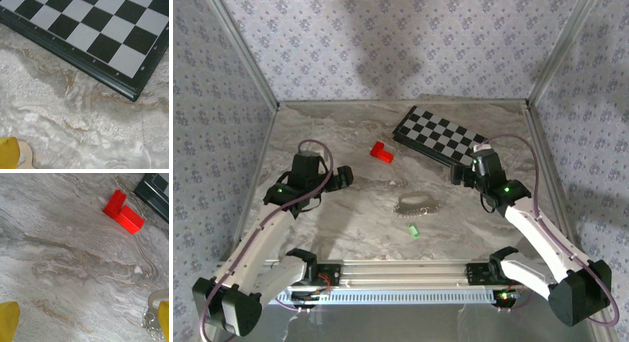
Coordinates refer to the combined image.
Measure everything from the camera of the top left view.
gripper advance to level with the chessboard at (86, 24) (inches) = 8
